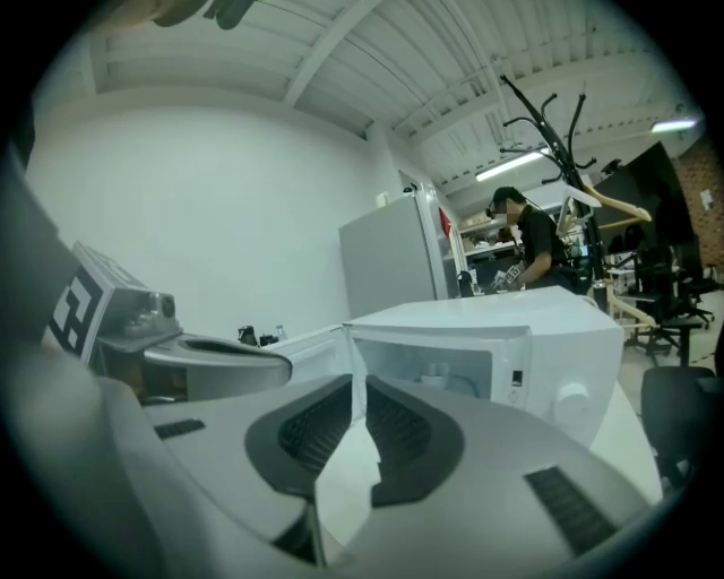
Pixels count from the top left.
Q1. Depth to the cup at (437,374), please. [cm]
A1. about 32.1 cm

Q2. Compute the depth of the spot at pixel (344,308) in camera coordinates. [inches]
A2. about 42.3 in

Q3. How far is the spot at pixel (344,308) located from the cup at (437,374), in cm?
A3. about 80.2 cm

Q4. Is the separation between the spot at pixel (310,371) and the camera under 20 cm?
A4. no

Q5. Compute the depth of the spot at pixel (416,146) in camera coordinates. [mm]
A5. about 1730 mm

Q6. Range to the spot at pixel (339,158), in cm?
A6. about 125.3 cm

